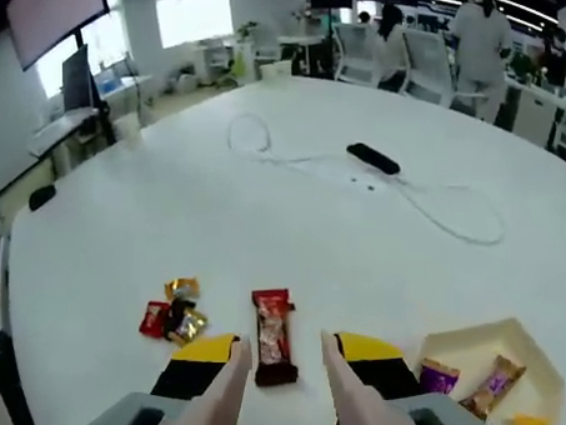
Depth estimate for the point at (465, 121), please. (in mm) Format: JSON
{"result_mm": 621}
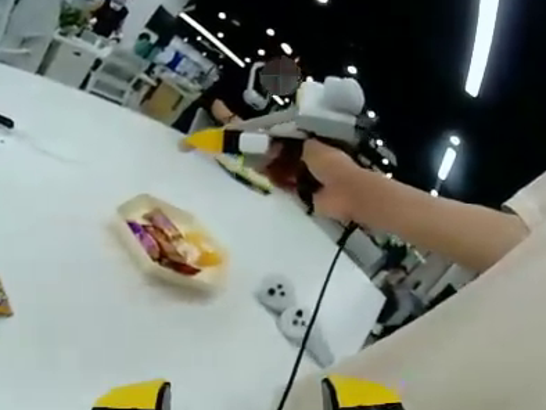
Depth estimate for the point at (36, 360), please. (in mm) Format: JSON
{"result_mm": 158}
